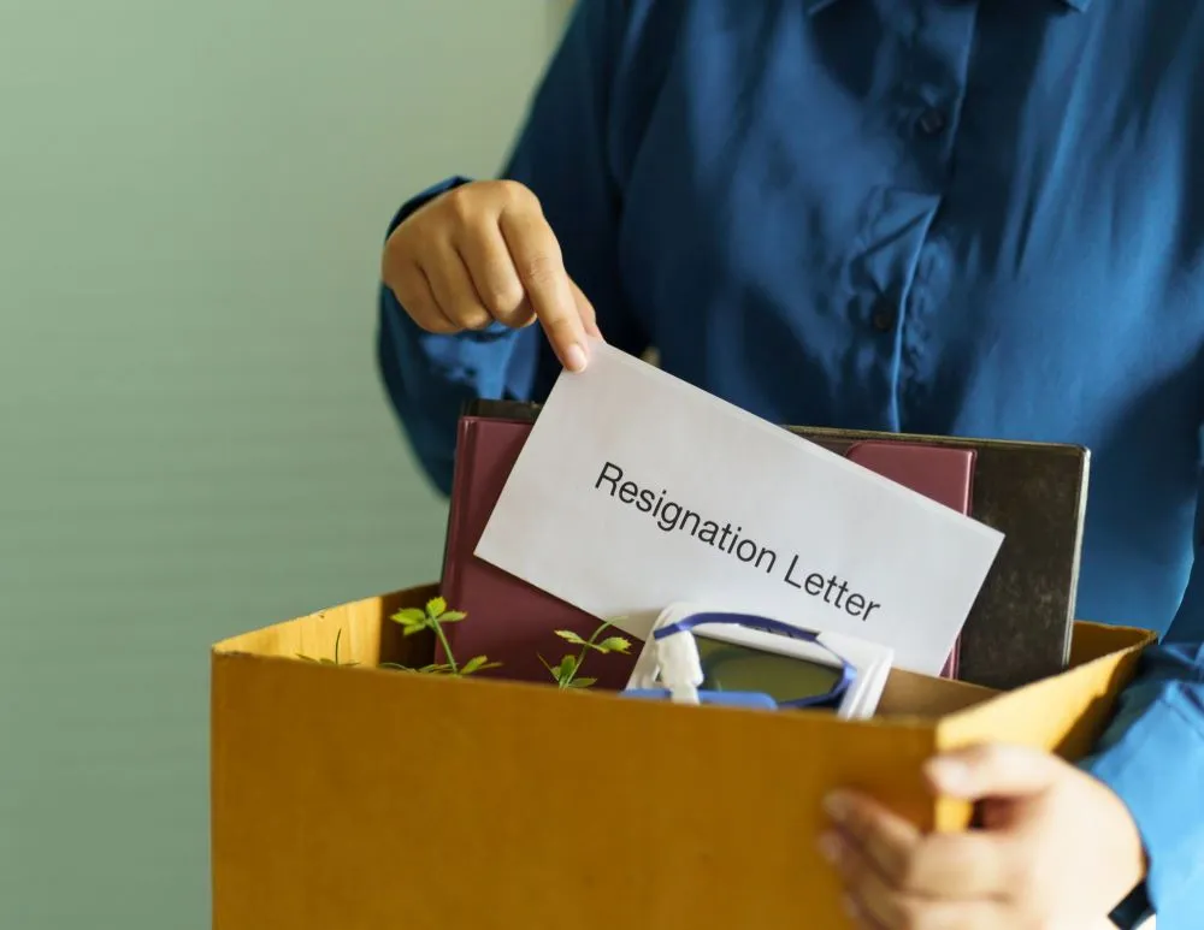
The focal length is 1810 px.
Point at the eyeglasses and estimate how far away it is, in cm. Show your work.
Location: (765, 659)
Edge pixels: (656, 628), (851, 686)
Size in the image = sqrt((851 - 656)**2 + (686 - 628)**2) = 203 px
Actual size ~ 8.9 cm
Depth = focal length * actual size / size in the image = 1810 * 8.9 / 203 = 79.4 cm
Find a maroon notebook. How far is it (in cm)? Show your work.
Location: (537, 611)
Edge pixels: (443, 582), (971, 478)
Size in the image = sqrt((971 - 443)**2 + (582 - 478)**2) = 538 px
Actual size ~ 25.6 cm
Depth = focal length * actual size / size in the image = 1810 * 25.6 / 538 = 86.1 cm
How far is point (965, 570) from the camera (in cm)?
80.1
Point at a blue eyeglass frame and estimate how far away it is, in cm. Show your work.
Location: (778, 631)
Edge pixels: (667, 623), (853, 681)
Size in the image = sqrt((853 - 667)**2 + (681 - 623)**2) = 195 px
Actual size ~ 8.7 cm
Depth = focal length * actual size / size in the image = 1810 * 8.7 / 195 = 80.8 cm
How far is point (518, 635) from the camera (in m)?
0.860
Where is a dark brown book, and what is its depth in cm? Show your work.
Location: (997, 497)
Edge pixels: (448, 540), (1079, 550)
Size in the image = sqrt((1079 - 448)**2 + (550 - 540)**2) = 631 px
Actual size ~ 28.1 cm
Depth = focal length * actual size / size in the image = 1810 * 28.1 / 631 = 80.6 cm
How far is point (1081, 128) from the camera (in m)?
0.937
